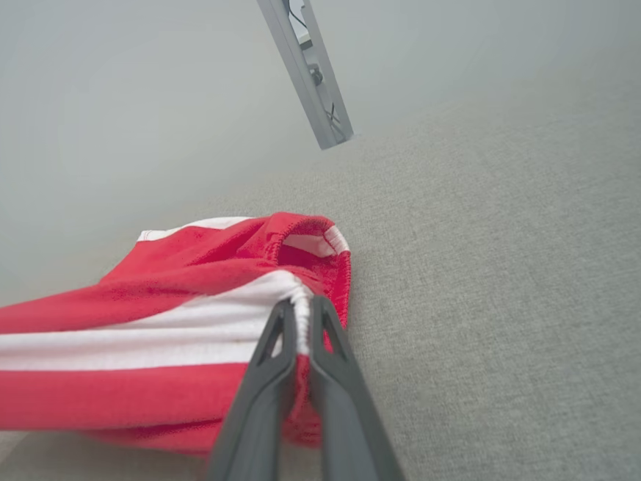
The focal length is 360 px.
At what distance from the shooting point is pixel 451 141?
331 mm

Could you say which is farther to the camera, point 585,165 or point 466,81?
point 466,81

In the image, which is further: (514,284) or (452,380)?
(514,284)

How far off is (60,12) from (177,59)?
192 millimetres

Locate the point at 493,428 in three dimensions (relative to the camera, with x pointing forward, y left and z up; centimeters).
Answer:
(14.8, -7.3, -7.9)

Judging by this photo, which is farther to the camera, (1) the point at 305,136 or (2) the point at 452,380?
(1) the point at 305,136

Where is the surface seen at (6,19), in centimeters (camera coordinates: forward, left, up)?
(58.1, 51.5, 36.5)

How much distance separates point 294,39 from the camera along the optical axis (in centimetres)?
63.3

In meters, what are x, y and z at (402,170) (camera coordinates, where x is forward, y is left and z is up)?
(0.321, -0.069, 0.059)

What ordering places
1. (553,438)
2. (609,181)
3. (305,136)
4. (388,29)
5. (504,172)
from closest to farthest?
(553,438), (609,181), (504,172), (388,29), (305,136)

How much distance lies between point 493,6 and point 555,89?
0.365 metres

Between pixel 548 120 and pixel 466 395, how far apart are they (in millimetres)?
242

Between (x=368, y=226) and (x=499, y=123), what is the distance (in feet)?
0.509

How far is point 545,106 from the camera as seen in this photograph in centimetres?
32.0

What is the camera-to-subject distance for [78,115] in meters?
0.678

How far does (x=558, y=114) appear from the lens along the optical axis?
30.2 centimetres

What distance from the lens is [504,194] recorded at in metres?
0.251

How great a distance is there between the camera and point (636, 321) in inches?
6.32

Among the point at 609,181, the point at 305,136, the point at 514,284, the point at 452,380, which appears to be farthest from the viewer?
the point at 305,136

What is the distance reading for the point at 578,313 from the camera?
0.172 m

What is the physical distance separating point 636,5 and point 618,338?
0.714m

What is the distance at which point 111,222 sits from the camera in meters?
0.816

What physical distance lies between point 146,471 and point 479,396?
7.39 inches
